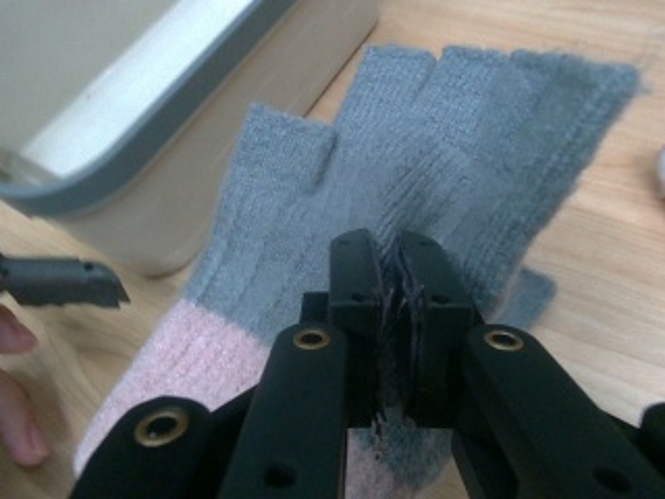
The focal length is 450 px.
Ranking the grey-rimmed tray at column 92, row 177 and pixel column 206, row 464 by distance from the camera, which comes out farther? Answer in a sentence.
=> Of the pair the grey-rimmed tray at column 92, row 177 and pixel column 206, row 464, the one farther out is the grey-rimmed tray at column 92, row 177.
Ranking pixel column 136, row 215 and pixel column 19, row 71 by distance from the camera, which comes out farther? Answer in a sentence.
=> Of the pair pixel column 136, row 215 and pixel column 19, row 71, the one farther out is pixel column 19, row 71.
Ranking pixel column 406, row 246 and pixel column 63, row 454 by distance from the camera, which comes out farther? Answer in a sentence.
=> Of the pair pixel column 406, row 246 and pixel column 63, row 454, the one farther out is pixel column 63, row 454.
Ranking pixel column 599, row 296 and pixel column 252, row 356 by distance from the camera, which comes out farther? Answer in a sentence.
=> Of the pair pixel column 599, row 296 and pixel column 252, row 356, the one farther out is pixel column 599, row 296.
